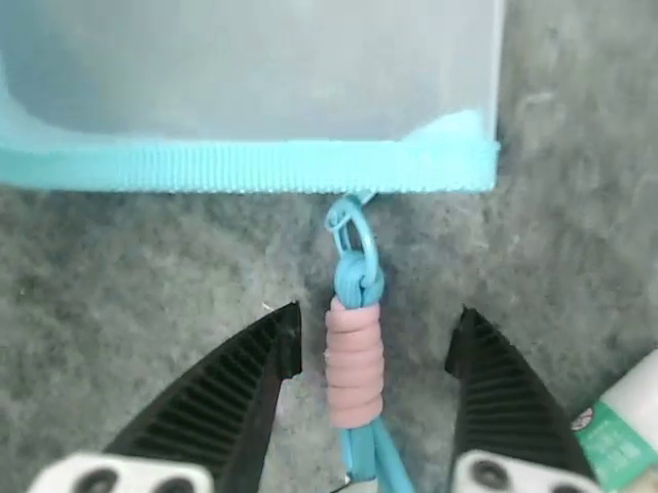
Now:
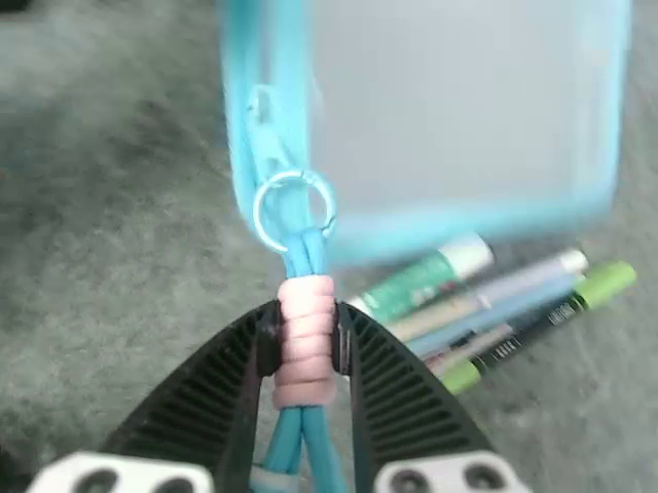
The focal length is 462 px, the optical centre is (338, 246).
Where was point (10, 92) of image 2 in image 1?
out of view
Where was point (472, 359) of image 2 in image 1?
out of view
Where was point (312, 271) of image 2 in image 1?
moved
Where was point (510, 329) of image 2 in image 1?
out of view
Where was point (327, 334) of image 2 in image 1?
moved
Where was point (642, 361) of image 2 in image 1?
out of view
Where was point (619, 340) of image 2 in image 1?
out of view
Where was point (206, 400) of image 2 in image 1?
on the gripper
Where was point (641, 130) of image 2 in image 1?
out of view
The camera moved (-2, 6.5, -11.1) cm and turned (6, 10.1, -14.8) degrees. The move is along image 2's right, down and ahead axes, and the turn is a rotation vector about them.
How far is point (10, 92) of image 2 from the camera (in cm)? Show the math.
Same point in image 1: out of view, so can't triangulate
Depth by eye: about 22.2 cm
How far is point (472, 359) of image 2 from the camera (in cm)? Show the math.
Same point in image 1: out of view, so can't triangulate
Depth by eye: about 25.9 cm
